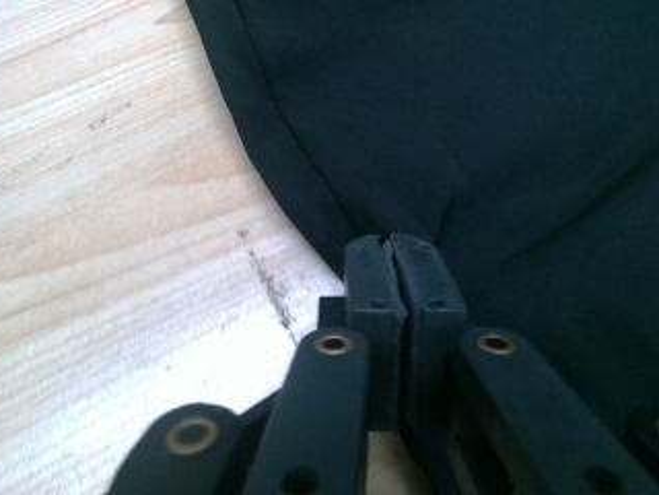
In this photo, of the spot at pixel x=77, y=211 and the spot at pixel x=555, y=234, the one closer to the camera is the spot at pixel x=555, y=234.
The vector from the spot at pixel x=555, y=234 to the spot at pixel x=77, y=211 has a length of 12.5 centimetres.
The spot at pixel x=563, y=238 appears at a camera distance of 9.9 centimetres.
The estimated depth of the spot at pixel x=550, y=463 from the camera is 4.8 centimetres.
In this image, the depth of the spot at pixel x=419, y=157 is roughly 11.0 centimetres.
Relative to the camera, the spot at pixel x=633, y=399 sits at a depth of 8.8 centimetres.
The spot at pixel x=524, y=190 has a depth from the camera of 10.4 centimetres.
